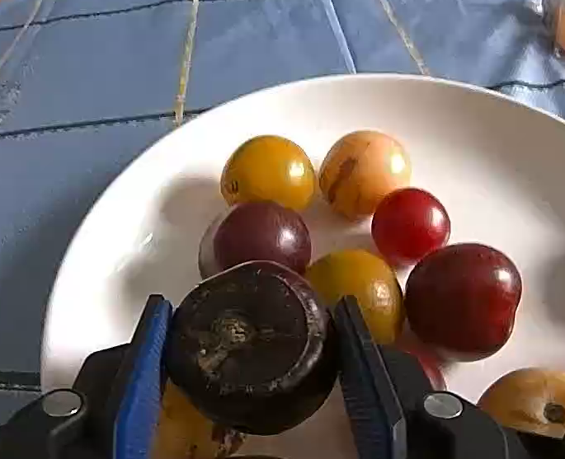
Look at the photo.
What distance separates the dark fruit at (252, 345) from the white bowl at (120, 246)?
10.0 cm.
What distance separates the spot at (490, 451) from the spot at (510, 122)?
20.3 cm.
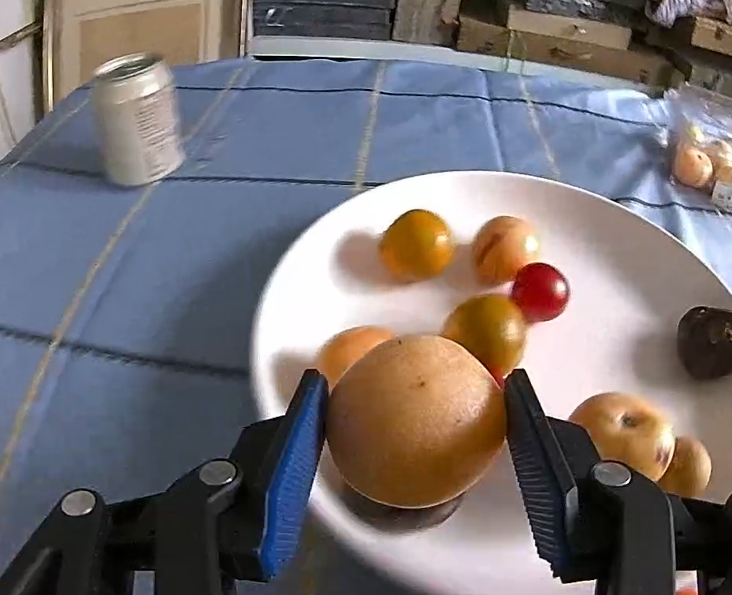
What distance separates the small red cherry-like fruit at (539, 291) from the large tan-yellow pear-like fruit at (414, 422)?
14.8 cm.
What distance separates the dark wrinkled fruit at (715, 340) from the blue checked tablecloth at (115, 288)?
33.2 cm.
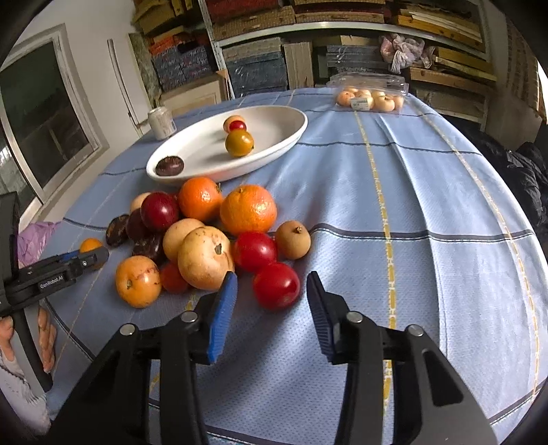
What distance separates the spot at (147, 80) from the red tomato at (276, 285)?
185.7 cm.
What distance separates the spot at (179, 57) from the dish at (274, 147)?
163.0 cm.
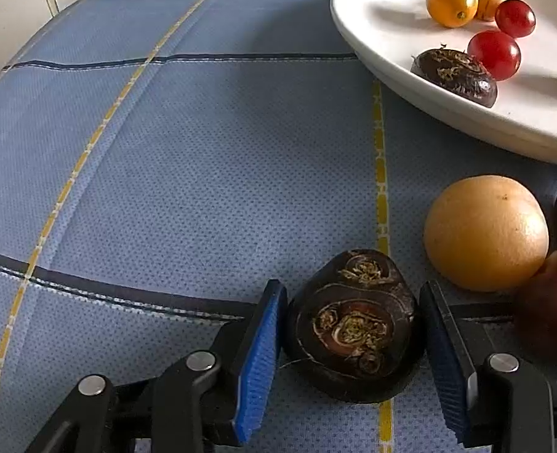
What distance separates the spot at (526, 303) from the spot at (298, 416)?
8.0 cm.
What distance separates the dark brown wrinkled fruit at (356, 330) from the white oval plate at (537, 139)?
9.7 cm.
